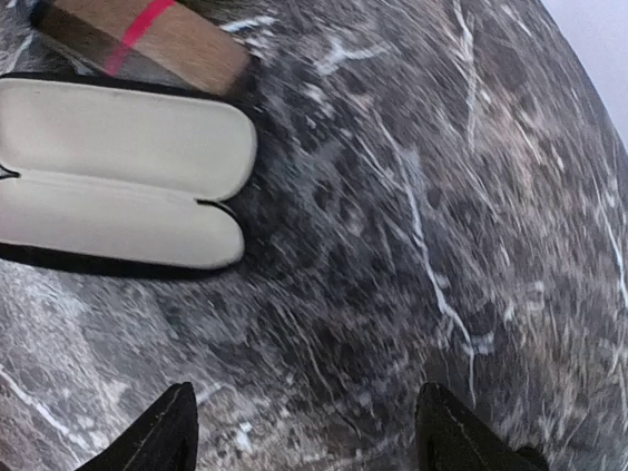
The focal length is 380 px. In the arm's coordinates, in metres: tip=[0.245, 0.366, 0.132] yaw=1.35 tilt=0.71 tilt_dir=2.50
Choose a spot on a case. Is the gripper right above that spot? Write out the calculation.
Case: at (121, 170)
Going straight down, the gripper lands at: (237, 341)
Gap right in the image ≈ -0.068 m
Gap up in the image ≈ 0.091 m
Image right, in the arm's axes = (cos(yaw), sin(yaw)) = (cos(1.35), sin(1.35)) = (0.219, 0.976)
Image up, in the arm's axes = (-sin(yaw), cos(yaw)) = (-0.976, 0.219)
Move = gap right * image right + gap up * image up = -0.068 * (0.219, 0.976) + 0.091 * (-0.976, 0.219) = (-0.104, -0.046) m
New position = tip + move = (0.245, 0.366) + (-0.104, -0.046) = (0.141, 0.320) m
Distance to move = sqrt((-0.104)^2 + (-0.046)^2) = 0.114 m
Lined up (within 0.02 m)? 0.114 >= 0.02, so no
